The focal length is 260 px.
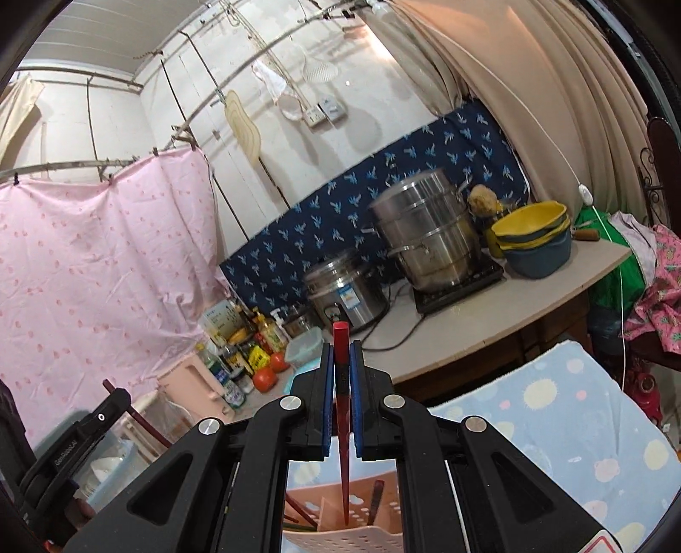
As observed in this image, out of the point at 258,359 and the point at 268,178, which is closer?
the point at 258,359

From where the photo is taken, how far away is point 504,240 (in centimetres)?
58.4

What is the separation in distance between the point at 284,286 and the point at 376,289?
52.1cm

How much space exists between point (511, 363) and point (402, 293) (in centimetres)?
51.0

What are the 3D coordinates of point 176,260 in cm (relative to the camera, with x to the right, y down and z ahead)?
(-73.2, -11.4, 99.5)

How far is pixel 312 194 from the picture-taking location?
41.41 inches

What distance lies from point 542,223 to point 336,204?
0.771 meters

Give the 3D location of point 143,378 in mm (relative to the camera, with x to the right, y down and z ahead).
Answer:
(-673, 314, 665)

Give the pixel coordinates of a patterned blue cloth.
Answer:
(553, 425)

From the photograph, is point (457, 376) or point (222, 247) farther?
point (222, 247)

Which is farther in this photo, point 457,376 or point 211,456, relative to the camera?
point 457,376

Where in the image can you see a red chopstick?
(343, 460)

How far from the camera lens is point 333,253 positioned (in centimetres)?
112.5

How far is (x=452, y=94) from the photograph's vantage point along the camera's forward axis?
2.620 feet

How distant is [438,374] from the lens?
2.111ft

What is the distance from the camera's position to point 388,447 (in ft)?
0.203

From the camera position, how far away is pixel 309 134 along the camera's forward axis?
107.7cm

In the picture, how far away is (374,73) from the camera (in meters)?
0.927

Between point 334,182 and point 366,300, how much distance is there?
0.502 m
